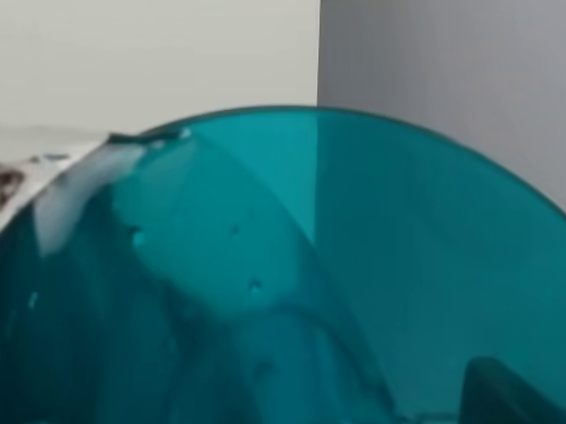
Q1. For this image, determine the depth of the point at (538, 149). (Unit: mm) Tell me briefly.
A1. Looking through the camera, the point at (538, 149) is about 508 mm away.

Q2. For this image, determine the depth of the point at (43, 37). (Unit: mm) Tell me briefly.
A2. Looking through the camera, the point at (43, 37) is about 266 mm away.

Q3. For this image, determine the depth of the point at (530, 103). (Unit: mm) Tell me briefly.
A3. Looking through the camera, the point at (530, 103) is about 518 mm away.

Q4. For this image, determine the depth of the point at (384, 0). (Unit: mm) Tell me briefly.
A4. Looking through the camera, the point at (384, 0) is about 603 mm away.

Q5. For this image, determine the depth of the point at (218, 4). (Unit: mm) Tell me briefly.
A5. Looking through the camera, the point at (218, 4) is about 365 mm away.

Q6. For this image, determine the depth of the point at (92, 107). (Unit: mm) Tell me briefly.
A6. Looking through the camera, the point at (92, 107) is about 283 mm away.

